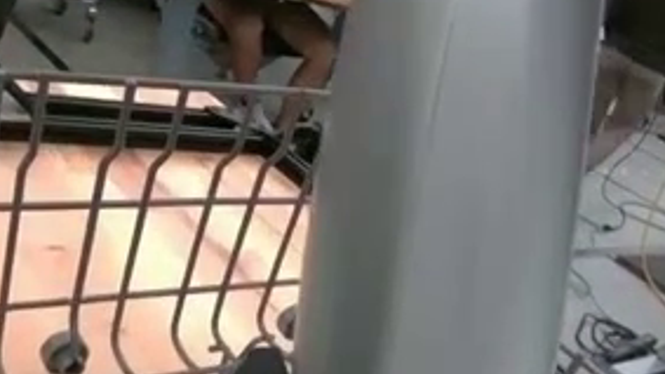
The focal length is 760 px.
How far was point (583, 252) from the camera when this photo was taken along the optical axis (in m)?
3.569

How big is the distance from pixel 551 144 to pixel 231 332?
40.3 cm

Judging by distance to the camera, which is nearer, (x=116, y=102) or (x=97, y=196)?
(x=97, y=196)

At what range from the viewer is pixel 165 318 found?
0.507m

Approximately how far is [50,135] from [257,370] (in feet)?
2.120

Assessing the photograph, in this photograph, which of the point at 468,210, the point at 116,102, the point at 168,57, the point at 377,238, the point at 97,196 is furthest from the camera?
the point at 168,57

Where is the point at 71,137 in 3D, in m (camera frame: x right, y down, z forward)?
(-0.248, -0.047, 0.702)

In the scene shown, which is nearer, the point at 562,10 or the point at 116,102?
the point at 562,10

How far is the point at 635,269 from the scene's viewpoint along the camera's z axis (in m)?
3.625

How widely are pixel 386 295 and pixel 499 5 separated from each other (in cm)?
7.8

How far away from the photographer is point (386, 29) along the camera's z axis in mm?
78

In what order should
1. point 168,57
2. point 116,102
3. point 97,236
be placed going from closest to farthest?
point 97,236, point 116,102, point 168,57

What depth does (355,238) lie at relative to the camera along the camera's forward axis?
7.7 cm

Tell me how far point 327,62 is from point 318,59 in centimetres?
4.0

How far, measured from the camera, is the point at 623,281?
3.410 m

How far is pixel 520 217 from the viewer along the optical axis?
0.151m

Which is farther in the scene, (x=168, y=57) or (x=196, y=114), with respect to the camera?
(x=168, y=57)

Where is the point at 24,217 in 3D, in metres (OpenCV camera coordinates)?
(-0.234, 0.023, 0.555)

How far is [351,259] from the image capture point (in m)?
0.077

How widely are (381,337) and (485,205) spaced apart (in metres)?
0.073

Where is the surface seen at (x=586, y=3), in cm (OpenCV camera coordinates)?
(4.6, -3.3, 15.0)

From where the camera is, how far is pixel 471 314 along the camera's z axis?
143 millimetres

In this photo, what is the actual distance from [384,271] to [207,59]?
2.900 metres
